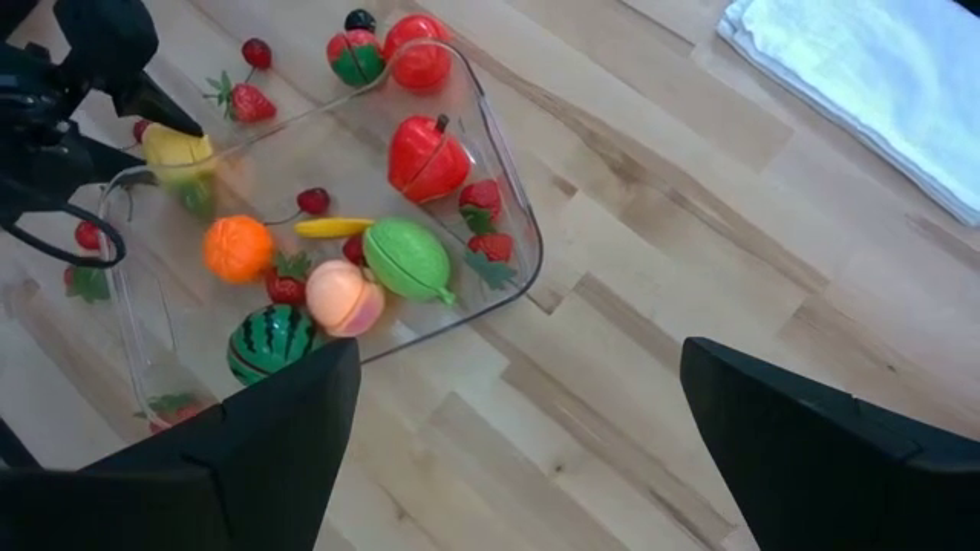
If the image is revealed gradually from the bottom up, which of the small yellow banana seen at (x=328, y=228) or the striped green watermelon seen at (x=277, y=335) appears first? Format: JSON Answer: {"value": "the striped green watermelon"}
If a horizontal line sweeps down the photo from its top edge, which would it touch first, the small yellow banana seen at (x=328, y=228) or the striped green watermelon seen at (x=277, y=335)? Format: JSON Answer: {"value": "the small yellow banana"}
If the gripper moved sideways into the striped green watermelon seen at (x=277, y=335), which side of the gripper, left or right, would trail behind the contact, as the camera sees it? Format: JSON Answer: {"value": "right"}
